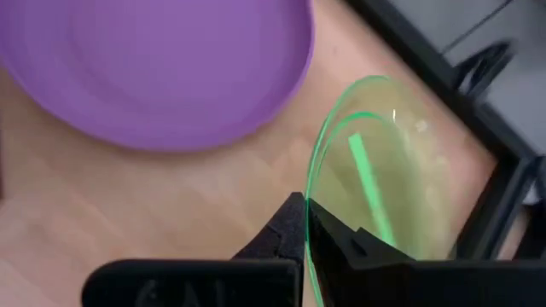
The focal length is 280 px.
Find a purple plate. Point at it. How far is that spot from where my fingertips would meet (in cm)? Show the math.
Where the fingertips would meet: pixel (300, 202), depth ≈ 10.9 cm
Purple plate: pixel (153, 69), depth ≈ 17.4 cm
Ahead = object depth - fingertip depth = 17.4 - 10.9 = 6.5 cm
Right of the fingertips ≈ -8.6 cm
Down from the fingertips ≈ -7.2 cm
Distance = √(ahead² + right² + down²) = √(6.5² + (-8.6)² + (-7.2)²) = 13.0 cm
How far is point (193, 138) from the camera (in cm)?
16.3
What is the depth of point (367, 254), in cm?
6.0
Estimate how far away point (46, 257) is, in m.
0.14
